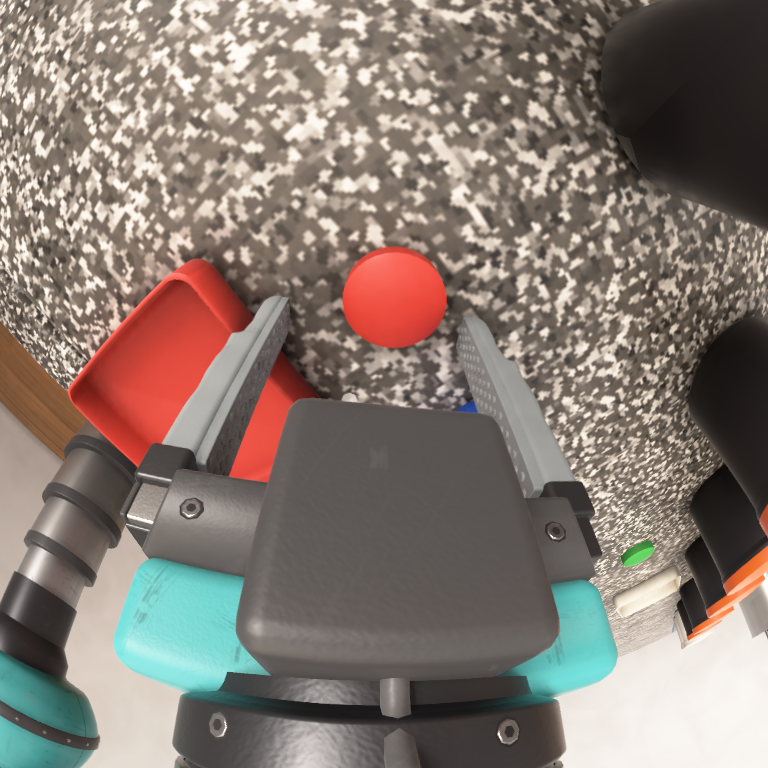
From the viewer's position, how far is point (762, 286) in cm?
14.2

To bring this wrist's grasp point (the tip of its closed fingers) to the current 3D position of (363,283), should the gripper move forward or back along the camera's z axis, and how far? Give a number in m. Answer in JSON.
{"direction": "back", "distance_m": 0.024}

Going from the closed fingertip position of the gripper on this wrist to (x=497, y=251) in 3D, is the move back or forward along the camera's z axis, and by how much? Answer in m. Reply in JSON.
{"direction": "back", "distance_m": 0.020}

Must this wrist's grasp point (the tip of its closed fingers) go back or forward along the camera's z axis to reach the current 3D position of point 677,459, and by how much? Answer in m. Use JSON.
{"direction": "forward", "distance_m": 0.070}

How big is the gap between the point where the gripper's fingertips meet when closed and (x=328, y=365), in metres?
0.034

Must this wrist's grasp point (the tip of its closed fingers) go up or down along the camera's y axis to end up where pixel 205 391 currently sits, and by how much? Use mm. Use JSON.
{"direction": "down", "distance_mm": 31}

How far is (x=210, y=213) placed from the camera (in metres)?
0.133

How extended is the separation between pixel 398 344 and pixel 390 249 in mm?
42

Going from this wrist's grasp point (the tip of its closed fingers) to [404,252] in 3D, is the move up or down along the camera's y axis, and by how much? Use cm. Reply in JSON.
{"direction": "up", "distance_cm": 2.4}

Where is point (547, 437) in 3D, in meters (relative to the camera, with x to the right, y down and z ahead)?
(0.048, 0.016, 0.099)

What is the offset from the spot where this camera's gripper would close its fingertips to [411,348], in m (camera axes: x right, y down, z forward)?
(0.017, 0.012, 0.009)

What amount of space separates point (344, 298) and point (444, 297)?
4.2cm

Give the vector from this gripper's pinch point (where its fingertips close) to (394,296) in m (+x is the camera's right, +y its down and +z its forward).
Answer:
(0.008, -0.006, -0.022)

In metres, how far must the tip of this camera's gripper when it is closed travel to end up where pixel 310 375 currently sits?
0.045

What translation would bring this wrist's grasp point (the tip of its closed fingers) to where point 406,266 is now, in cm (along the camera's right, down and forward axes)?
(1.3, -1.8, -2.8)

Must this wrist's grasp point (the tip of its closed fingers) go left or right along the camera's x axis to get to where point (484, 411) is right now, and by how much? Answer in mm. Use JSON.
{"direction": "right", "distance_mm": 40}

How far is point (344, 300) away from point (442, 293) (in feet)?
0.134

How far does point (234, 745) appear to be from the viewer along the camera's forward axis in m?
0.022

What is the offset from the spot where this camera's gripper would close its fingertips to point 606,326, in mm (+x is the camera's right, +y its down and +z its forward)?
(122, -2, 0)

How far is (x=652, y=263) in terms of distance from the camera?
144 mm
